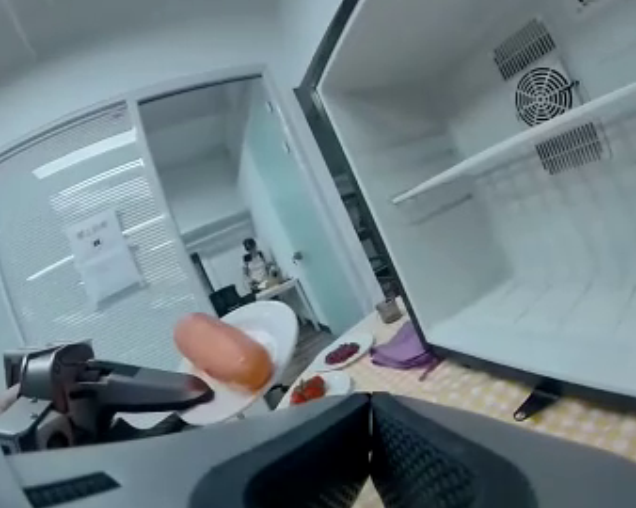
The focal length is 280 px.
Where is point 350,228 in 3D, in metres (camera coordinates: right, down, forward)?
(0.203, -0.160, 1.775)

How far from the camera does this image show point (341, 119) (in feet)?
1.17

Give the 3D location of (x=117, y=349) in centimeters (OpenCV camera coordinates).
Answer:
(-105.4, 47.4, 134.1)

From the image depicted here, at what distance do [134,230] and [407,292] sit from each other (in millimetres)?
1538

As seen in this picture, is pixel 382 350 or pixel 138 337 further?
pixel 138 337

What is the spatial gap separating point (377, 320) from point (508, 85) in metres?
0.58

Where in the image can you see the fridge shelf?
(550, 132)

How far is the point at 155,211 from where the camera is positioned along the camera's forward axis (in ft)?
4.85

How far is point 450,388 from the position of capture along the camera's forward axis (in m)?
0.30

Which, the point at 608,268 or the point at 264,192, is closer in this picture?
the point at 608,268

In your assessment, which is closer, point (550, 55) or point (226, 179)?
point (550, 55)

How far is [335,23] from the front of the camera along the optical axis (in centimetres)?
25.9

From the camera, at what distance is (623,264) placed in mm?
225

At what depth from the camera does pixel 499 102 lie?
12.06 inches

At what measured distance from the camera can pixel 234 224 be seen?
390.8cm

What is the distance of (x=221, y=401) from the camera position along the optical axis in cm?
19.5

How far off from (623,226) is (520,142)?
8.30 inches

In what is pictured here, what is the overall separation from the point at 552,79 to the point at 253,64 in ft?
6.24
